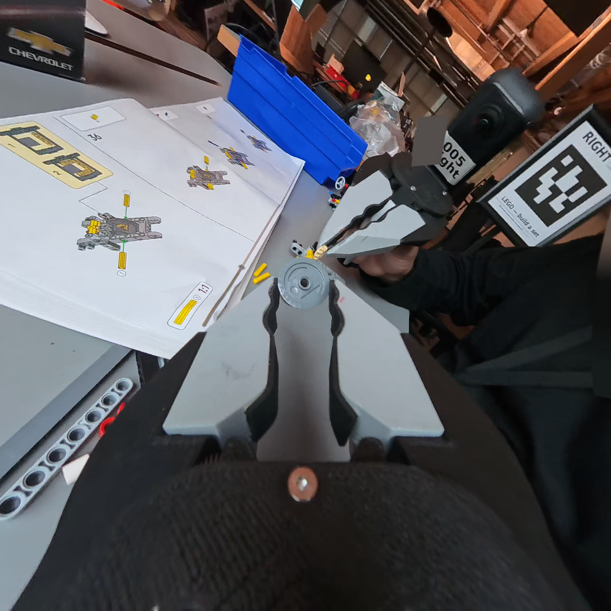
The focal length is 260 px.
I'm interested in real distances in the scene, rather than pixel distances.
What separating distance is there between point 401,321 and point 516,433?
17.7 centimetres

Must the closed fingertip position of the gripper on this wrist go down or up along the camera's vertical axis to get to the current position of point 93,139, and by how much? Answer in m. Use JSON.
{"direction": "up", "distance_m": 0.125}

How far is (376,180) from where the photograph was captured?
0.713 feet

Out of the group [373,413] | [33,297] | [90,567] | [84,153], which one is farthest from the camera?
[84,153]

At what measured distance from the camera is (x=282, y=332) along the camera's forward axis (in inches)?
8.64

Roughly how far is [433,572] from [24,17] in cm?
41.1

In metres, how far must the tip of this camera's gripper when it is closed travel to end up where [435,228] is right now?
0.144

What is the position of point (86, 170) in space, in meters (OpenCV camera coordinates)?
(-0.167, -0.103, 0.196)

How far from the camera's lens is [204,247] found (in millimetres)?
216

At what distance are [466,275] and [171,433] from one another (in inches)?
17.64

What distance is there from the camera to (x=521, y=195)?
0.744 m

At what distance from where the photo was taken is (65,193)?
17.4cm

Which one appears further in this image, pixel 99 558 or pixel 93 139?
pixel 93 139

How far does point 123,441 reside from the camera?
6.0cm

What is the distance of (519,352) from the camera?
0.894 ft

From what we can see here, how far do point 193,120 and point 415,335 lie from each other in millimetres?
885

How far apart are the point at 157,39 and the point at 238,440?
75.5cm

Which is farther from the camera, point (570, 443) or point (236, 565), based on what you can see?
point (570, 443)

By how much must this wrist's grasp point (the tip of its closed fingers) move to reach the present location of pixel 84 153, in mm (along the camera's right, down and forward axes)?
(-176, -106, 51)

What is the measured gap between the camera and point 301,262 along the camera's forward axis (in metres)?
0.139

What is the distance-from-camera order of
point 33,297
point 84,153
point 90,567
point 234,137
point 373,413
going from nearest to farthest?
point 90,567
point 373,413
point 33,297
point 84,153
point 234,137

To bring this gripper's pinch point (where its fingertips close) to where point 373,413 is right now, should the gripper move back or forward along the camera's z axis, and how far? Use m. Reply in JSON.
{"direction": "back", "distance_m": 0.086}

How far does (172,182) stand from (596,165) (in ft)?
3.354

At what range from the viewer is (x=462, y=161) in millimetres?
223

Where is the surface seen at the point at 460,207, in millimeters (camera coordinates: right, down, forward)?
(1535, -972, 2547)

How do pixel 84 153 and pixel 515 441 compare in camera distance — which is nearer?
pixel 84 153

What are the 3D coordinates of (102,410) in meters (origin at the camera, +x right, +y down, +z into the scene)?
(-0.090, 0.046, 0.113)
